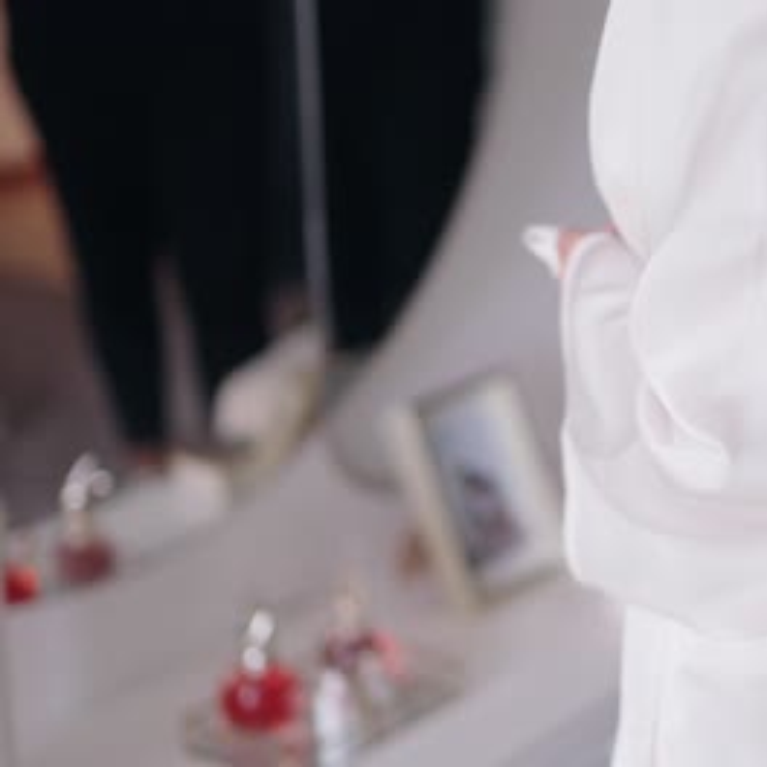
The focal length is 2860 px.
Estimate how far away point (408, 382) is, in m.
2.70
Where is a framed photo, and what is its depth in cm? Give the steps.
Location: (477, 489)
Opposite edges: (448, 390), (509, 591)
Span in the image = √((509 - 448)² + (591 - 390)²) = 210 px
True span ≈ 19.0 cm
Depth = focal length × true span / span in the image = 2860 × 19.0 / 210 = 258.8 cm
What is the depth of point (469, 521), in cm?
258.6
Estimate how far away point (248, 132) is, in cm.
240.3
